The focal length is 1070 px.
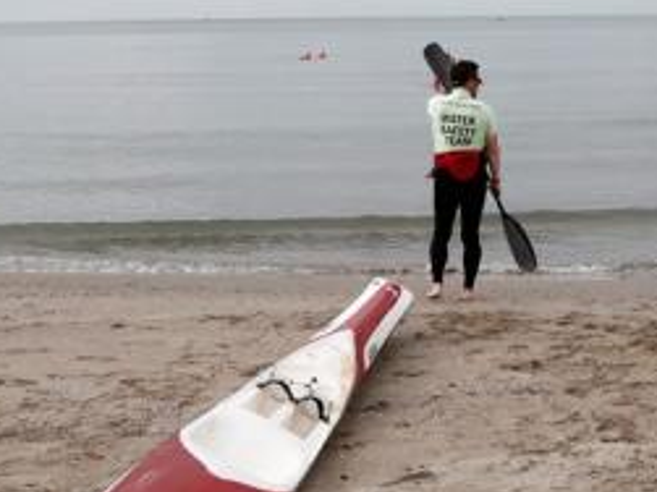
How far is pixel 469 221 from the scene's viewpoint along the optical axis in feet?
23.8

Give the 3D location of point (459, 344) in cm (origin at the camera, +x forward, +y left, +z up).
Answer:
(617, -76, -57)

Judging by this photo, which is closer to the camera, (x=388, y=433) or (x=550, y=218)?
(x=388, y=433)

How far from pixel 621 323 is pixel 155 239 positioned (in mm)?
6161

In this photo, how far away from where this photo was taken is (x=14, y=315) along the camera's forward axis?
7803 millimetres

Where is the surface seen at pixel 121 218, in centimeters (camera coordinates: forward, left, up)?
(1296, 244, 33)

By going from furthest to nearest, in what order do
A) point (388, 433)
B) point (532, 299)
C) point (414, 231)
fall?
point (414, 231) → point (532, 299) → point (388, 433)

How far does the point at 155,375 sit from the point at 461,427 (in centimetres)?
186

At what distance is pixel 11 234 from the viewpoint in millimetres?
11905

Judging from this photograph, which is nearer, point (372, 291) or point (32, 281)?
point (372, 291)

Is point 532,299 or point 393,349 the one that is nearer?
point 393,349

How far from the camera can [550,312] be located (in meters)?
7.22

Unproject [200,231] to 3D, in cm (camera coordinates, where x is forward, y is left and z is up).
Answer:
(1200, 140, 16)

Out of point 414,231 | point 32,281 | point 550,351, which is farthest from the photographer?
point 414,231

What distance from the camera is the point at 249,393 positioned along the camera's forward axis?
15.2 ft

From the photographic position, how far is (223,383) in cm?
565

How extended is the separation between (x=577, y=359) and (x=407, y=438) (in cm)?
155

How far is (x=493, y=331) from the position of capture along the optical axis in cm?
647

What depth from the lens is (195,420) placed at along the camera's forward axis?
4.64 meters

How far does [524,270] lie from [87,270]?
13.3 ft

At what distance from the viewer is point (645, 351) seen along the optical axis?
19.4ft

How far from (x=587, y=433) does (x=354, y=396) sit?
1.15m

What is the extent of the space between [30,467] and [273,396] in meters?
1.02
